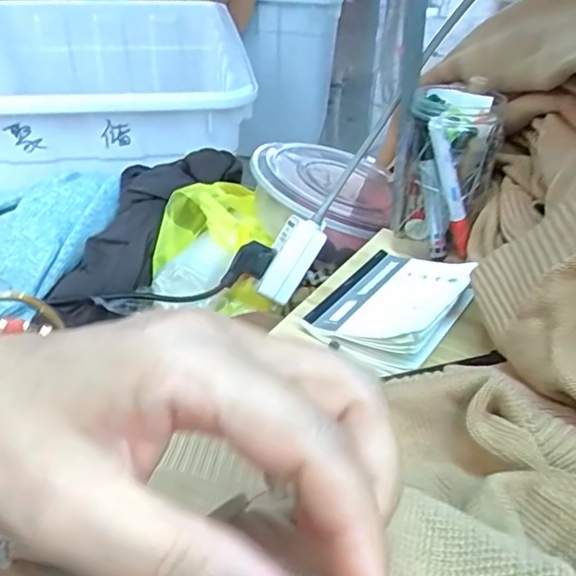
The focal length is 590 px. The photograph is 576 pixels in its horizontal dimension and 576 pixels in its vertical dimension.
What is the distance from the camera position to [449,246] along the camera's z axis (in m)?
0.574

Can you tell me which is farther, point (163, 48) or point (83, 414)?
point (163, 48)

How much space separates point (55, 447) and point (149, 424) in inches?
0.83

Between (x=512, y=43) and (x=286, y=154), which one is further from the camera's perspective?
(x=286, y=154)

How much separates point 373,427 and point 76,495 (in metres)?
0.074

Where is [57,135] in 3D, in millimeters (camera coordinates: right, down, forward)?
(-447, -296, 1137)

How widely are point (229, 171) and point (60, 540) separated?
2.420ft

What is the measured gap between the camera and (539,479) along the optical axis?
0.293 metres

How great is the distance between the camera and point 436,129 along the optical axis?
50.3 cm

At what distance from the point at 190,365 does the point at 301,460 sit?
1.31 inches

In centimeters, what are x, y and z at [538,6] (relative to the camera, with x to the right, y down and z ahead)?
(23.2, -26.0, 54.3)

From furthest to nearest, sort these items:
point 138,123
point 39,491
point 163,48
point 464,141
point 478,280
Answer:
point 163,48
point 138,123
point 464,141
point 478,280
point 39,491

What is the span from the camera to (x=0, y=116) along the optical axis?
1.097 meters

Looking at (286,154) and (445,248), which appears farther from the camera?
(286,154)

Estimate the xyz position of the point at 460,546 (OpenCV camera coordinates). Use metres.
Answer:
(0.054, 0.081, 0.184)

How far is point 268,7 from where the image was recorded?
1969 mm

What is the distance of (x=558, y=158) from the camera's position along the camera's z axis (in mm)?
445

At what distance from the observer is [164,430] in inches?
5.49

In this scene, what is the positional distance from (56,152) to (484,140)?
912 mm

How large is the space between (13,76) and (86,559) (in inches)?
77.37

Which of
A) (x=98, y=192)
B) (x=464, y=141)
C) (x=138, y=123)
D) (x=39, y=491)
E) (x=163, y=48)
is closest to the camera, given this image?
(x=39, y=491)

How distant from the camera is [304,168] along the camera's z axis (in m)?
0.758

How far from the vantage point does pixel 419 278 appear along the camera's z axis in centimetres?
51.8
